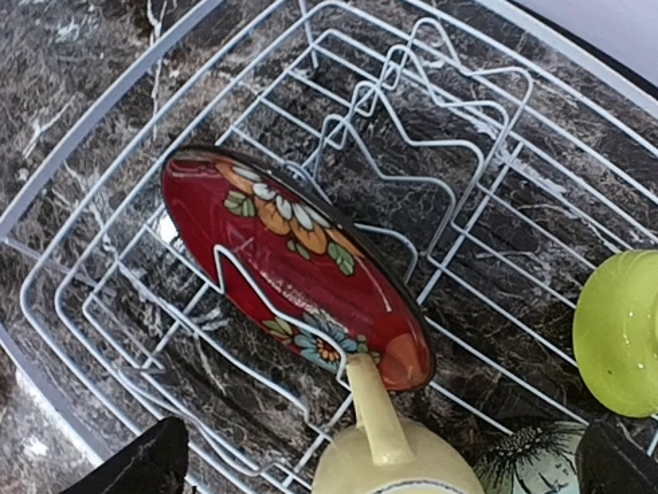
What left-right shift would put the TCP in line with the pale yellow mug?
Answer: Right by 0.2 centimetres
How far above or below the gripper's pointing line does the pale yellow mug sit in the in-hand camera?
Answer: Down by 5.5 centimetres
Tell me whether the lime-green bowl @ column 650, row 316 is left or right of the end effector.
Answer: Right
With 1 centimetre more along my pointing direction, would I still be short of the pale yellow mug?
Answer: Yes
